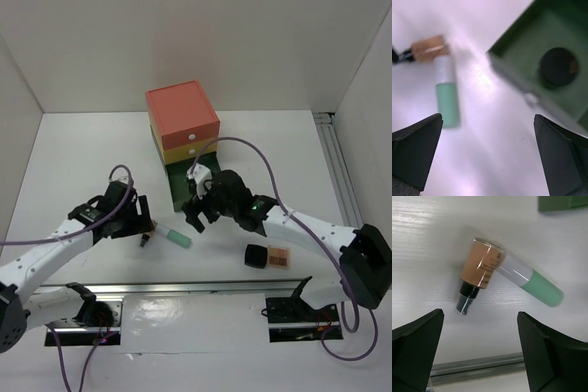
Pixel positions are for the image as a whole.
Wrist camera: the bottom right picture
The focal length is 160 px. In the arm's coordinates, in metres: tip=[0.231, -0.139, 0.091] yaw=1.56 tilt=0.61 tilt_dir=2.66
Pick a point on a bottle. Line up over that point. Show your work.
Bottle: at (481, 265)
Where the gripper would land: (468, 295)
Gap right in the picture ~ 0.014 m
Gap up in the picture ~ 0.037 m
Picture right, in the arm's axes = (cos(yaw), sin(yaw)) = (cos(1.56), sin(1.56)) = (0.011, 1.000)
Picture up, in the arm's axes = (-sin(yaw), cos(yaw)) = (-1.000, 0.011)
Move = gap right * picture right + gap up * picture up = 0.014 * (0.011, 1.000) + 0.037 * (-1.000, 0.011) = (-0.037, 0.014) m
New position = tip + move = (0.231, -0.139) + (-0.037, 0.014) = (0.194, -0.125) m
Length of the move = sqrt((-0.037)**2 + 0.014**2) = 0.040 m
Lined up before the move (within 0.02 m)? 0.040 >= 0.02, so no
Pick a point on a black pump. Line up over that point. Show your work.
Black pump: at (469, 290)
Where the gripper would land: (468, 295)
Gap right in the picture ~ 0.001 m
Gap up in the picture ~ 0.006 m
Picture right, in the arm's axes = (cos(yaw), sin(yaw)) = (cos(1.56), sin(1.56)) = (0.011, 1.000)
Picture up, in the arm's axes = (-sin(yaw), cos(yaw)) = (-1.000, 0.011)
Move = gap right * picture right + gap up * picture up = 0.001 * (0.011, 1.000) + 0.006 * (-1.000, 0.011) = (-0.006, 0.001) m
New position = tip + move = (0.231, -0.139) + (-0.006, 0.001) = (0.225, -0.138) m
Length of the move = sqrt((-0.006)**2 + 0.001**2) = 0.006 m
Lined up before the move (within 0.02 m)? 0.006 < 0.02, so yes
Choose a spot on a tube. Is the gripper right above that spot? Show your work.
Tube: at (535, 284)
Where the gripper would land: (468, 295)
Gap right in the picture ~ 0.090 m
Gap up in the picture ~ 0.009 m
Picture right, in the arm's axes = (cos(yaw), sin(yaw)) = (cos(1.56), sin(1.56)) = (0.011, 1.000)
Picture up, in the arm's axes = (-sin(yaw), cos(yaw)) = (-1.000, 0.011)
Move = gap right * picture right + gap up * picture up = 0.090 * (0.011, 1.000) + 0.009 * (-1.000, 0.011) = (-0.008, 0.090) m
New position = tip + move = (0.231, -0.139) + (-0.008, 0.090) = (0.223, -0.049) m
Length of the move = sqrt((-0.008)**2 + 0.090**2) = 0.090 m
Lined up (within 0.02 m)? 0.090 >= 0.02, so no
